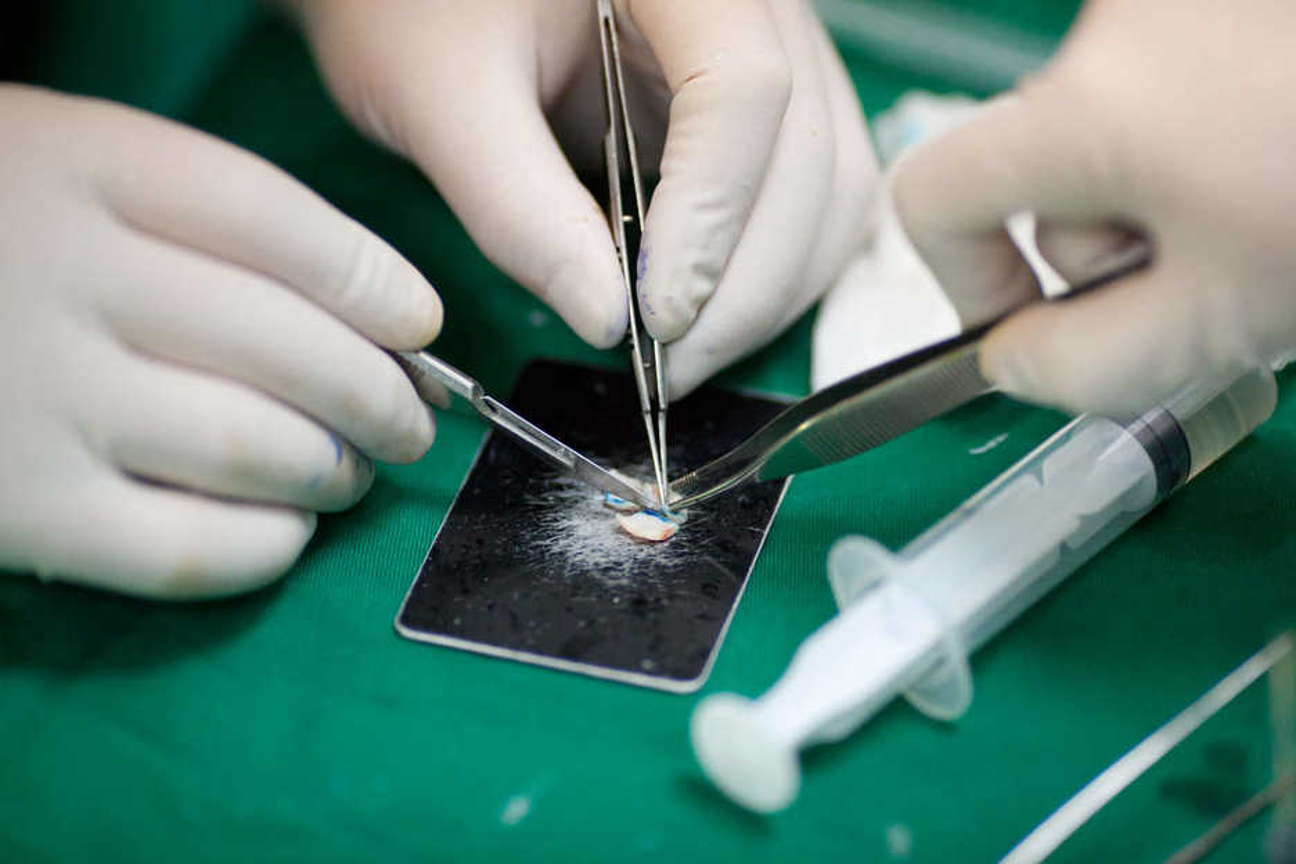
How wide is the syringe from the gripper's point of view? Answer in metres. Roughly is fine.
0.03 m
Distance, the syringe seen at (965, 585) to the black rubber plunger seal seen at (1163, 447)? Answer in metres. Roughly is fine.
0.06 m
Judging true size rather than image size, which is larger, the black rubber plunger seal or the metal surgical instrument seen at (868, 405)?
The metal surgical instrument
